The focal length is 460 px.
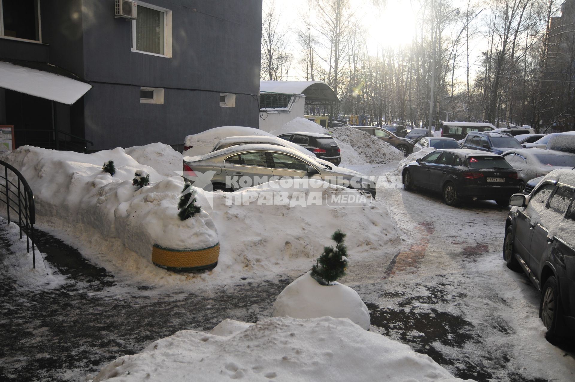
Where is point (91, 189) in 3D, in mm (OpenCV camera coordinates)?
(-3684, -28, 8625)

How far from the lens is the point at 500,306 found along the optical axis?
5.74 meters

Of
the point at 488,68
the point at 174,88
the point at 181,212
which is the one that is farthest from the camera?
the point at 488,68

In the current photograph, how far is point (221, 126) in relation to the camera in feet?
57.9

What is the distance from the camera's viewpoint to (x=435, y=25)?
3922cm

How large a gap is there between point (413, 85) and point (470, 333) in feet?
205

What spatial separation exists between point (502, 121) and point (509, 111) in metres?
17.0

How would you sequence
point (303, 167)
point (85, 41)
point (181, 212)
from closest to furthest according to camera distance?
point (181, 212) → point (303, 167) → point (85, 41)

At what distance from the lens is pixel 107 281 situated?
20.1 feet

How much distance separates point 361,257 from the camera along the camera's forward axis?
300 inches

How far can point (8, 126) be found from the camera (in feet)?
39.2

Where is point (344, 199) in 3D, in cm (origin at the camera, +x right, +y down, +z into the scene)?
(106, 15, 852)

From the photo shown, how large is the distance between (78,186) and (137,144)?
7.60 m

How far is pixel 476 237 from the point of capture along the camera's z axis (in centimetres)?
938

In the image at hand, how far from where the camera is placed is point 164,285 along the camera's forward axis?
6.05m

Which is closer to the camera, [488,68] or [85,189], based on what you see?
[85,189]

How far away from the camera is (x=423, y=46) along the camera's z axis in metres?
43.5

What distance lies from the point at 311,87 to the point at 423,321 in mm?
28314

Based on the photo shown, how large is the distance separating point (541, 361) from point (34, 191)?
29.7 ft

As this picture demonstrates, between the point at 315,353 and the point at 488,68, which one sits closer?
the point at 315,353

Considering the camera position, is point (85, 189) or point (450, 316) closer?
point (450, 316)

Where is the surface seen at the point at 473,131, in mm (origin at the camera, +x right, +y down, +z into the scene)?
(8676, -2759, 21391)

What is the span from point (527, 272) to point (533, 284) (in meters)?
0.34
